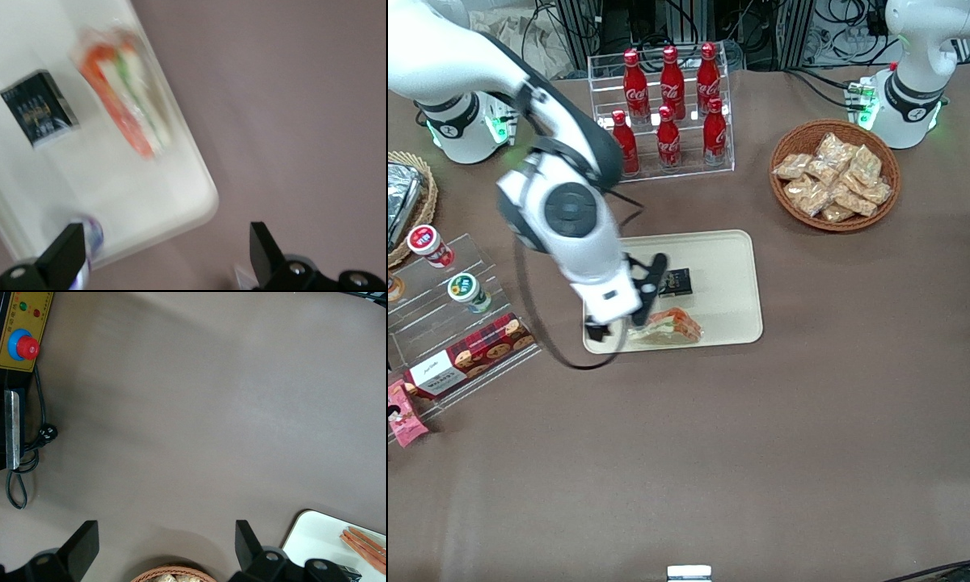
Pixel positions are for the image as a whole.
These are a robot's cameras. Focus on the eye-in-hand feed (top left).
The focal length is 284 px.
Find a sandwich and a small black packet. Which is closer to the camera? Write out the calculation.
Sandwich: at (125, 97), depth ≈ 27.0 cm
Small black packet: at (38, 108), depth ≈ 30.5 cm
Comparison: 27.0 < 30.5
Answer: sandwich
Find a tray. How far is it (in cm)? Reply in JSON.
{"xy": [15, 17], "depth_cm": 32.1}
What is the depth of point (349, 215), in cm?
35.9
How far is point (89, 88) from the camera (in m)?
0.333
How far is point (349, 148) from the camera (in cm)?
34.7
